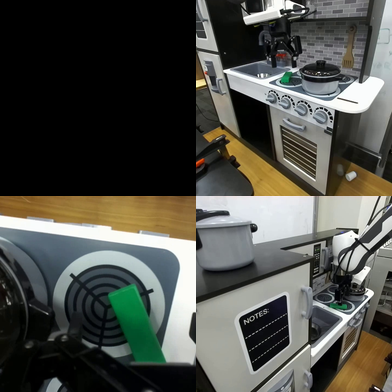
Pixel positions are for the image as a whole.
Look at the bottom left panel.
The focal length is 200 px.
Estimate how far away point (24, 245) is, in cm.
20.6
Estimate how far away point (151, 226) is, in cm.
67.0
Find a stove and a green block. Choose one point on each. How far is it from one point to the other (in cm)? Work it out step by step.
Stove: at (54, 246), depth ≈ 20.4 cm
Green block: at (135, 324), depth ≈ 19.6 cm
Difference in the image plane ≈ 11.4 cm
Depth difference = 20.4 − 19.6 = 0.8 cm
Distance = √(difference in the image plane² + depth difference²) = √(11.4² + 0.8²) = 11.4 cm
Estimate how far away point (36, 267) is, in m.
0.202
